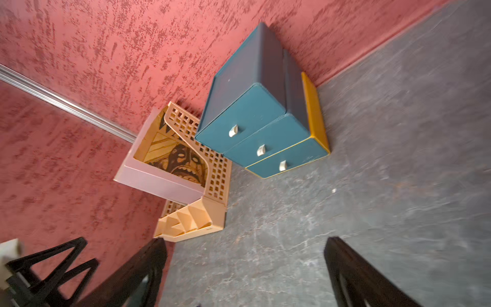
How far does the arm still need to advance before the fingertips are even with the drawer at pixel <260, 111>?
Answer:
22.1 cm
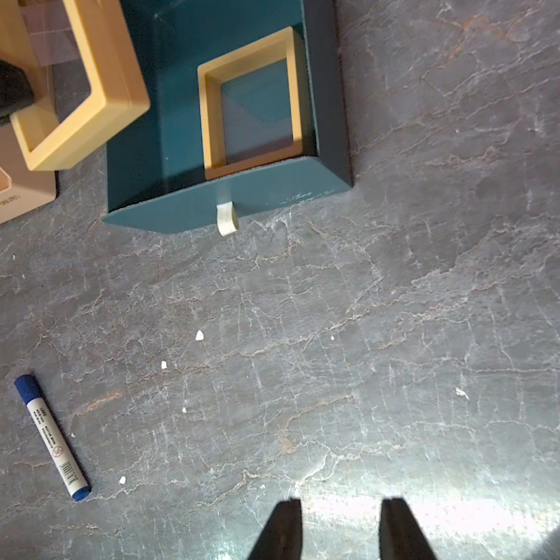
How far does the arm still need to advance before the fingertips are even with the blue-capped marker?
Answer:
23.2 cm
